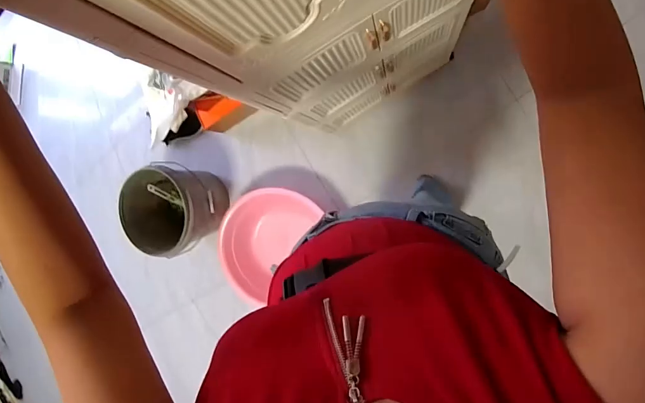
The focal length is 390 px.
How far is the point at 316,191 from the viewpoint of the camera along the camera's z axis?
4.845 ft

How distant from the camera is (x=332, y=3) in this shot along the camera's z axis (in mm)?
462

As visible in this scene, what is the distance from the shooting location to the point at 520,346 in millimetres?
196

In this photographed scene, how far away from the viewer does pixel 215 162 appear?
1570 millimetres

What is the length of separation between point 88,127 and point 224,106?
87.1 cm

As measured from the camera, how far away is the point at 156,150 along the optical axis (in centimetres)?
158.1

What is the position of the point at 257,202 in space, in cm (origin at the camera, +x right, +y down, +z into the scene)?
(-24.3, 0.8, 145.2)

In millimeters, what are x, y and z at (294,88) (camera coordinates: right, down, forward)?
(-55, -215, 726)

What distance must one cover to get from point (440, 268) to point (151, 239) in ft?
4.163

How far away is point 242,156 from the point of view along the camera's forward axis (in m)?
1.524

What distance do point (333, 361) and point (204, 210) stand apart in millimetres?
1131

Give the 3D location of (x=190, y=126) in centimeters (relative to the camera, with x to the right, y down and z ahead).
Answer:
(-53.0, -28.2, 147.2)

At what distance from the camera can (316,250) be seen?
0.435m

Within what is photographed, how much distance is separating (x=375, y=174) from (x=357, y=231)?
1008 mm

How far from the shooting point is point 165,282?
5.396 ft

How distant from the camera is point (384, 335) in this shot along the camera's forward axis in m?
0.255
